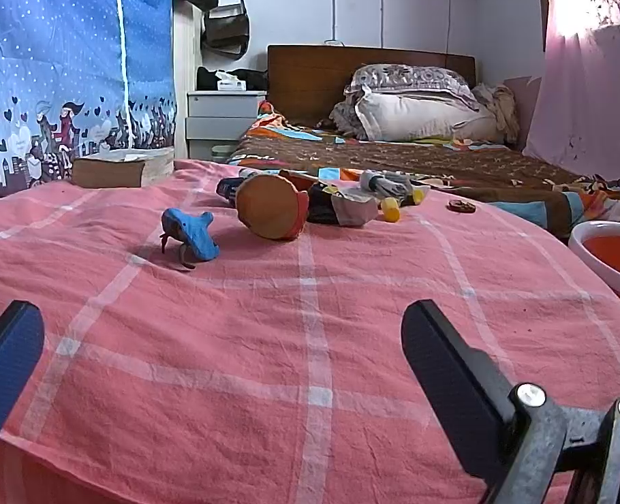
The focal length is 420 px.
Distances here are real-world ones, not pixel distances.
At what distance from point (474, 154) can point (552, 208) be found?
98.8 cm

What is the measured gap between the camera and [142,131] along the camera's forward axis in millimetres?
1382

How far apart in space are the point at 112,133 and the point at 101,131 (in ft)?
0.200

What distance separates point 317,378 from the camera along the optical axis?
165 mm

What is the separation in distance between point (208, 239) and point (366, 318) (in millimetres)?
117

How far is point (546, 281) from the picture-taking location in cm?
28.0

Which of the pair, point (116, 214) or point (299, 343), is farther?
point (116, 214)

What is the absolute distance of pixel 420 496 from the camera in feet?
0.409

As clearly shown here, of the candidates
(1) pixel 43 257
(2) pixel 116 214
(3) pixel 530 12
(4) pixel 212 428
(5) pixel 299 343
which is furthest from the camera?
(3) pixel 530 12

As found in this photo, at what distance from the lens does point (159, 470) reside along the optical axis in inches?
4.64

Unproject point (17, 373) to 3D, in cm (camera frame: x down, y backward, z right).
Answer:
(3.3, -8.2, -6.9)

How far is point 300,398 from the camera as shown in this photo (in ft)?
0.506

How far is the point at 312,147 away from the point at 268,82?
102.9cm

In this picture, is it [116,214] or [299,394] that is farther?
[116,214]

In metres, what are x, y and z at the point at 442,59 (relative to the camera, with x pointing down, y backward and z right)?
(-1.212, -2.479, 0.935)

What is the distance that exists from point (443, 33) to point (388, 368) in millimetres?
2880

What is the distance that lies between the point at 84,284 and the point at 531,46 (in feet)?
7.784

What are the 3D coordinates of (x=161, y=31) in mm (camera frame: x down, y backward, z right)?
(-932, -1515, -606)

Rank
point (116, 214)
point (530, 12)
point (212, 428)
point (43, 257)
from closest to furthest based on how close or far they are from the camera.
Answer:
point (212, 428) → point (43, 257) → point (116, 214) → point (530, 12)

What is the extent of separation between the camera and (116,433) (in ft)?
0.410

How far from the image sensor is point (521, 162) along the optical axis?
1554 mm

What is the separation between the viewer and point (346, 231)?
31.5 cm

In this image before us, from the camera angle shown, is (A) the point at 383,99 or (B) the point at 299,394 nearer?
(B) the point at 299,394
